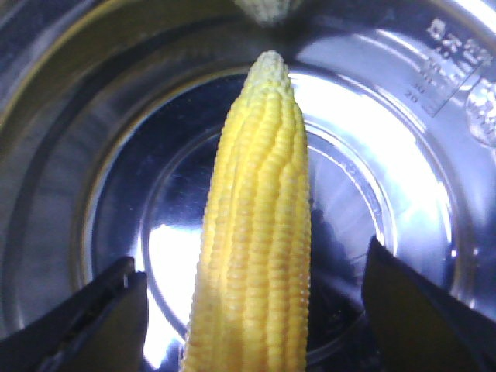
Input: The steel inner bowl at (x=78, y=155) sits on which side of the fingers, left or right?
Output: Left.
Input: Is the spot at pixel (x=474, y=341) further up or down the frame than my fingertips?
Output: Down.
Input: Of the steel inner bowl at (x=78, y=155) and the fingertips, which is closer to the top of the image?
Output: The steel inner bowl at (x=78, y=155).
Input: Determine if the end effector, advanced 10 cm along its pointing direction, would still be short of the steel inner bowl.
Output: No.
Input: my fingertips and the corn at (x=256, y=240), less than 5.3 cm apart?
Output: Yes.
